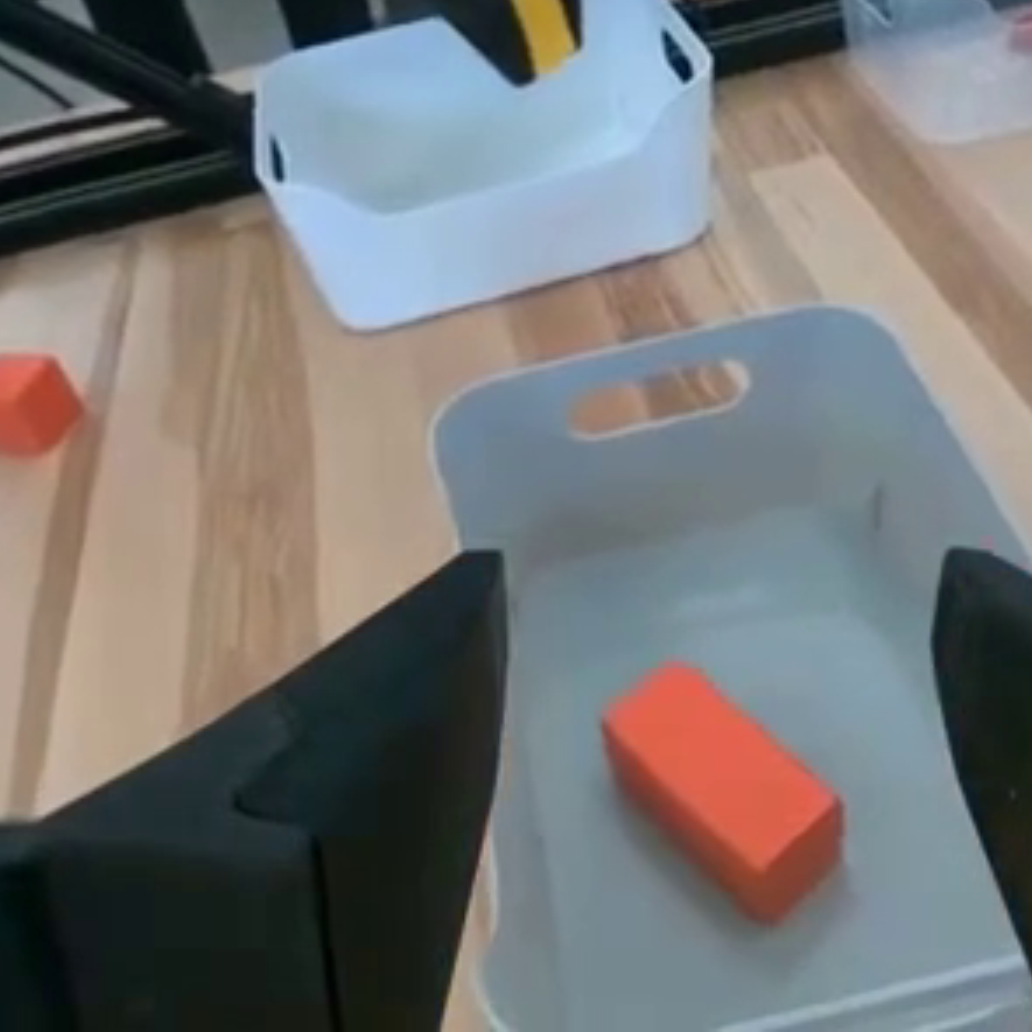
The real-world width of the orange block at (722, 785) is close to 1.3 inches.
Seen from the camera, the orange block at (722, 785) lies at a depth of 11.0 inches.
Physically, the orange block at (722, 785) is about 2.6 inches in length.
